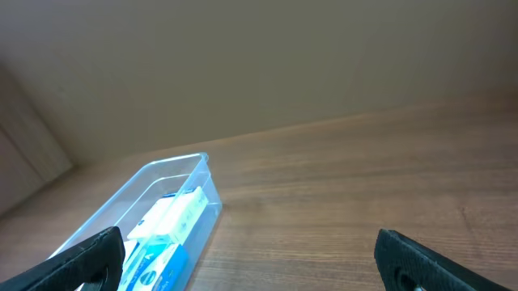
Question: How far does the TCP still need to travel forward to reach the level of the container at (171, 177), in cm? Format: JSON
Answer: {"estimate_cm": 31.4}

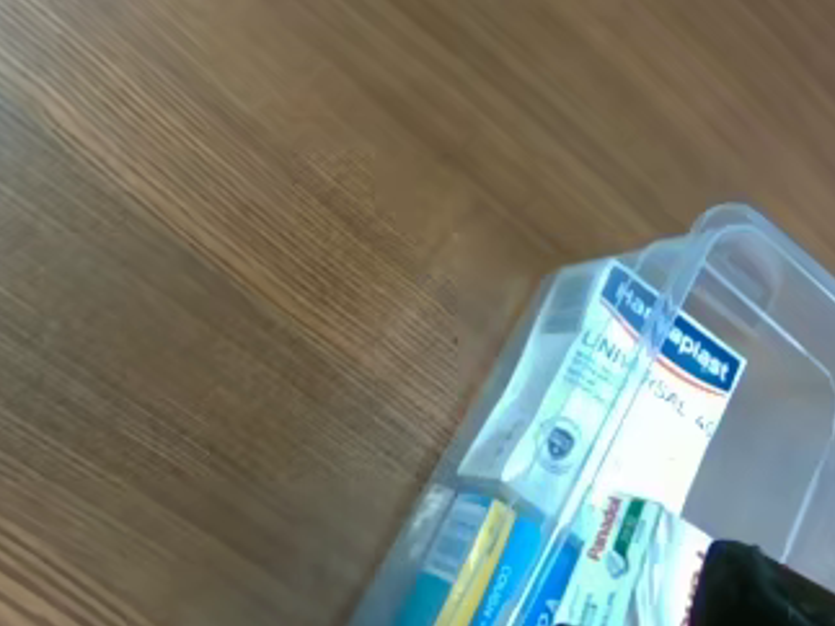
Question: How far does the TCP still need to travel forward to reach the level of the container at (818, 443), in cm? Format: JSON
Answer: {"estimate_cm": 21.2}

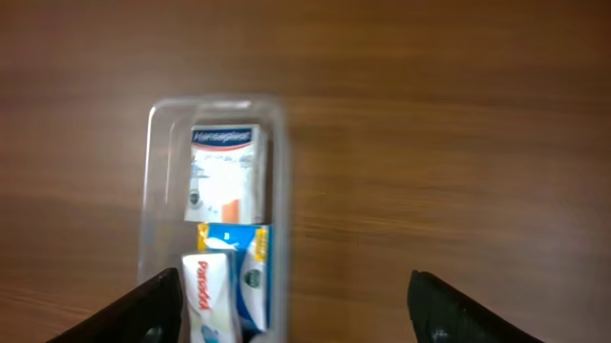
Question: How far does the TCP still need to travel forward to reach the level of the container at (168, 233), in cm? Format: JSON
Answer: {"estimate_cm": 23.7}

